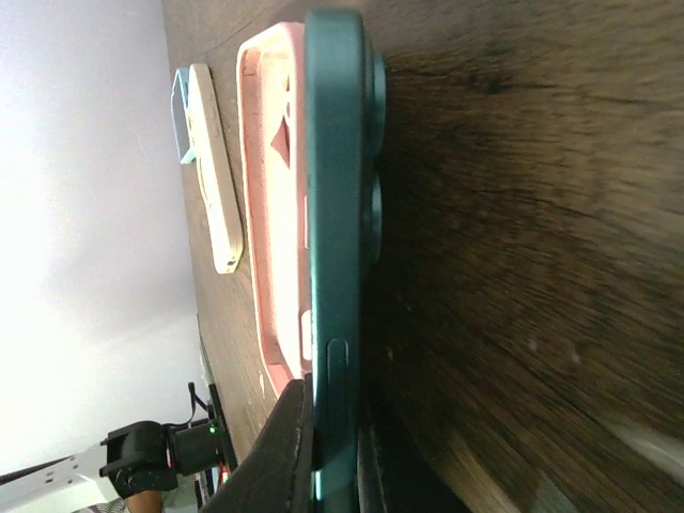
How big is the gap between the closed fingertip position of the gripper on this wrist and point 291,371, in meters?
0.107

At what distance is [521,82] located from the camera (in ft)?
0.205

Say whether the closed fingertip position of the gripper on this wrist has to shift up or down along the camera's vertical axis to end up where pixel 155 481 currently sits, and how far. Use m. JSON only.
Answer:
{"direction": "down", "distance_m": 0.268}

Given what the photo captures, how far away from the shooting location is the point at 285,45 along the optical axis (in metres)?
0.135

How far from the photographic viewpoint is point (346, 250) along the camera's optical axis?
2.55 inches

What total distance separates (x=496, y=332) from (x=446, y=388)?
0.076 ft

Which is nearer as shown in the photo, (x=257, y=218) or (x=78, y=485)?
(x=257, y=218)

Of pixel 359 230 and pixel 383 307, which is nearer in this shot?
pixel 359 230

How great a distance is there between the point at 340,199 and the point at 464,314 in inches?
1.48

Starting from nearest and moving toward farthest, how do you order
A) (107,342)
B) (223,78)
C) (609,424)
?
(609,424)
(223,78)
(107,342)

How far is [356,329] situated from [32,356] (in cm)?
90.7

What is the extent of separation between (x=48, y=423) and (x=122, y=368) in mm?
173

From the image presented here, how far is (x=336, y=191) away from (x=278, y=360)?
0.165m

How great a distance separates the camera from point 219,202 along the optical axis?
0.282m

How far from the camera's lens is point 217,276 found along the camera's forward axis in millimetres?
439

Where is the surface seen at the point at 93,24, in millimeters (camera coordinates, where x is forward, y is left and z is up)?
(619, 370, 349)

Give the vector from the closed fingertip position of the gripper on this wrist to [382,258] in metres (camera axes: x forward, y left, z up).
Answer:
(0.015, -0.009, 0.034)

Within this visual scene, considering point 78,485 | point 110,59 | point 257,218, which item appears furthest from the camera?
point 110,59

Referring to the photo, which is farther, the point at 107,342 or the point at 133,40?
the point at 107,342

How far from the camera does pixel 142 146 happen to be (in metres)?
0.708

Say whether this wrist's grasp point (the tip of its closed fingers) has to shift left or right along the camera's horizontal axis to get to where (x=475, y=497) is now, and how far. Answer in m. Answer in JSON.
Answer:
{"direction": "right", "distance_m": 0.027}

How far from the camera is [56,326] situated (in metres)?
0.755

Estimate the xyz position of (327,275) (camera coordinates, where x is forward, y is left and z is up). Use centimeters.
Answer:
(6.6, 0.2, -0.3)

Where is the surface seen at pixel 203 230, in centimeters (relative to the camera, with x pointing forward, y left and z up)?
(49.3, 16.1, 3.1)

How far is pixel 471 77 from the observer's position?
0.072m

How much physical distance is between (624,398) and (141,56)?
77.8 cm

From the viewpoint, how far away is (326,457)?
0.077 metres
